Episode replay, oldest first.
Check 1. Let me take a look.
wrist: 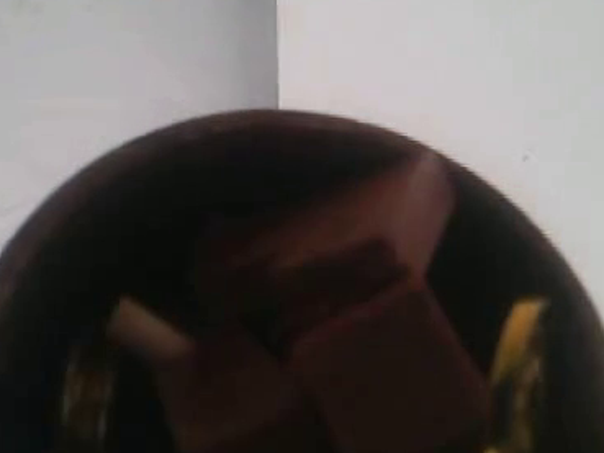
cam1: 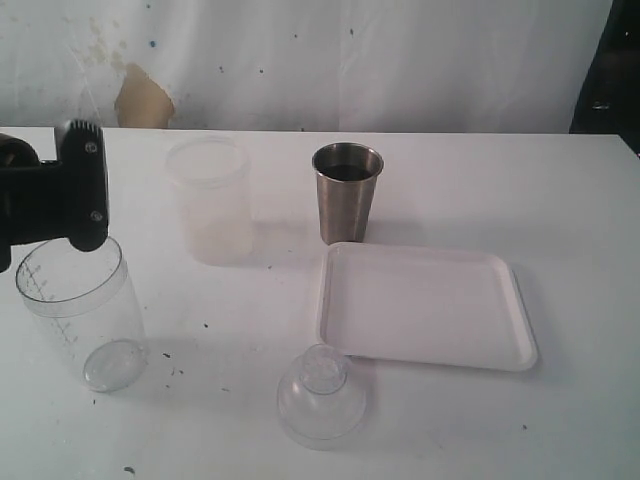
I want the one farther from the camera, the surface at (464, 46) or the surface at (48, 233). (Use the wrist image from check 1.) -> the surface at (464, 46)
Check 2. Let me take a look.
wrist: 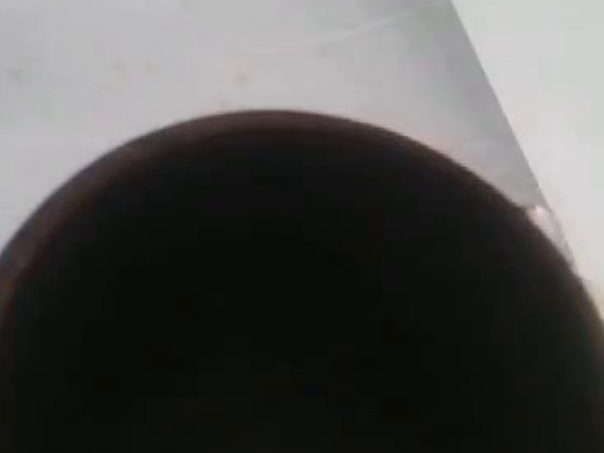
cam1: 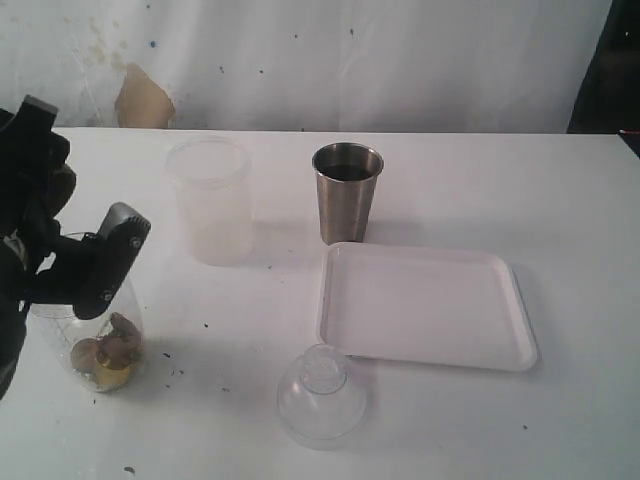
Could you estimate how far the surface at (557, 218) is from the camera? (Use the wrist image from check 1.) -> about 17.9in
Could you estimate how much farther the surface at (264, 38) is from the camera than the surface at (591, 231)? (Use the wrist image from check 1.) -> about 10.6in
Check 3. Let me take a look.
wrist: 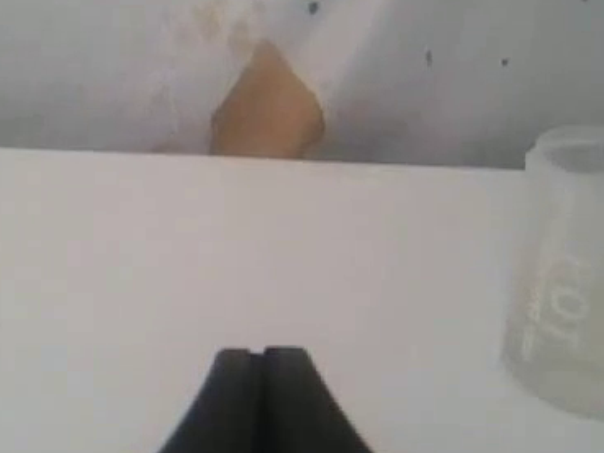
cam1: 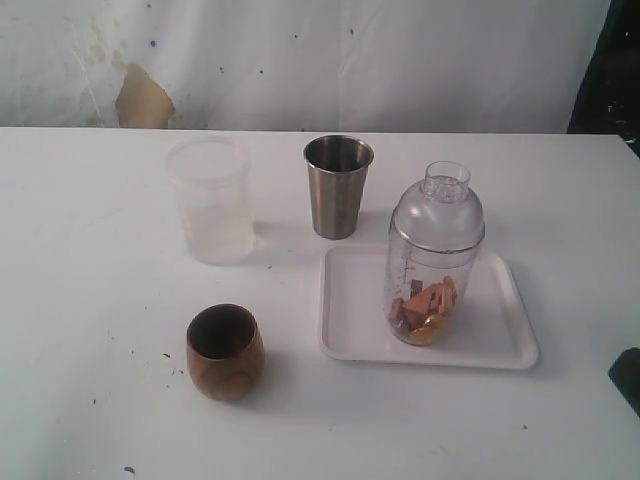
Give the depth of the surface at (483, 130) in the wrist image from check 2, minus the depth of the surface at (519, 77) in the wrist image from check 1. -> 10.5in
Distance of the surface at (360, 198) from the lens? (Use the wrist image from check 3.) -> about 27.5in
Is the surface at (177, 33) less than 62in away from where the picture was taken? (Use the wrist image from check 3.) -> yes
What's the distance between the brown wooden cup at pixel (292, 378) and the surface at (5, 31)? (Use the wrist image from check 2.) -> about 20.2in
